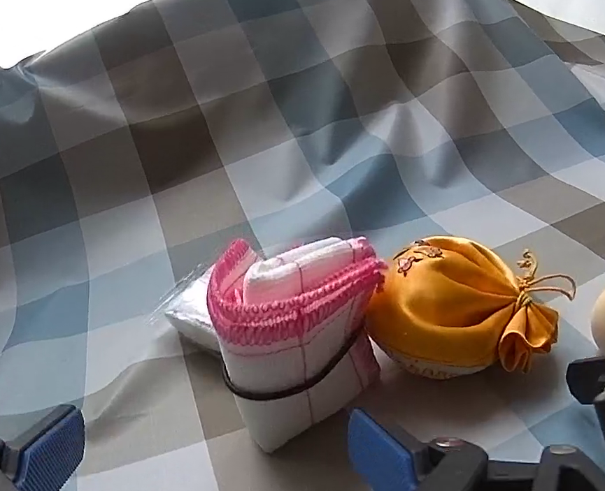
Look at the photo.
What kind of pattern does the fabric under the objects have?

Large checks

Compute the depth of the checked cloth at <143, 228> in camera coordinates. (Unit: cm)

38.7 cm

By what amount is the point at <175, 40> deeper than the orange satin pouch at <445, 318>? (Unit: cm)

21.7 cm

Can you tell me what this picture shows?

A folded white and pink cloth held by a dark band sits beside a shiny golden-orange drawstring pouch on a checked covering, with blue-padded gripper parts at the bottom edge.

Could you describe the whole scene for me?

A blue, grey and brown checked sheet covers the surface and rises in wrinkles toward the back. In the middle stands a banded bundle of white cloth with pink edging, with a clear and white packet behind it and a golden satin pouch to its right. Dark gripper parts with blue pads reach in from the bottom, and part of a pale rounded object shows at the right edge.

